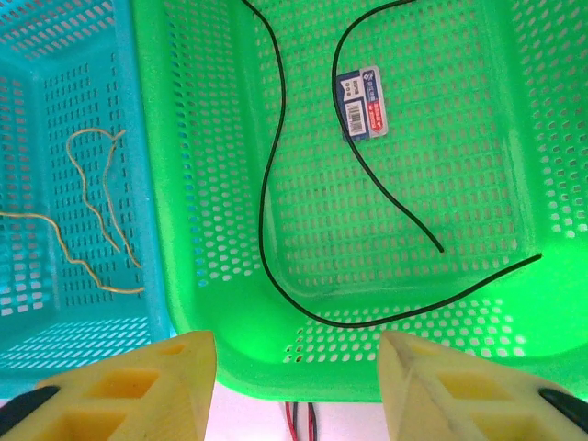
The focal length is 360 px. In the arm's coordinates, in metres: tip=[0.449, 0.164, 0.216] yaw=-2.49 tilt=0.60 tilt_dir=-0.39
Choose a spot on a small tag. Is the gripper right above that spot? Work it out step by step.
Small tag: at (360, 92)
Spot straight below the gripper: (378, 275)
Gap right in the picture ≈ -0.011 m
Gap up in the picture ≈ 0.142 m
Picture right, in the arm's axes = (cos(yaw), sin(yaw)) = (cos(-2.49), sin(-2.49)) = (-0.795, -0.606)
Picture up, in the arm's axes = (-sin(yaw), cos(yaw)) = (0.606, -0.795)
Move = gap right · picture right + gap up · picture up = -0.011 · (-0.795, -0.606) + 0.142 · (0.606, -0.795) = (0.095, -0.106) m
Goal = tip + move = (0.449, 0.164) + (0.095, -0.106) = (0.544, 0.058) m
Distance to move = √(0.095² + (-0.106)²) = 0.142 m
Lined up (within 0.02 m)? 0.142 ≥ 0.02, so no
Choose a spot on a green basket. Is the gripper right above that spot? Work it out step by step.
Green basket: at (482, 152)
Spot straight below the gripper: (378, 275)
Gap right in the picture ≈ 0.073 m
Gap up in the picture ≈ 0.089 m
Picture right, in the arm's axes = (cos(yaw), sin(yaw)) = (cos(-2.49), sin(-2.49)) = (-0.795, -0.606)
Picture up, in the arm's axes = (-sin(yaw), cos(yaw)) = (0.606, -0.795)
Move = gap right · picture right + gap up · picture up = 0.073 · (-0.795, -0.606) + 0.089 · (0.606, -0.795) = (-0.004, -0.115) m
Goal = tip + move = (0.449, 0.164) + (-0.004, -0.115) = (0.445, 0.049) m
Distance to move = √((-0.004)² + (-0.115)²) = 0.115 m
Lined up (within 0.02 m)? 0.115 ≥ 0.02, so no
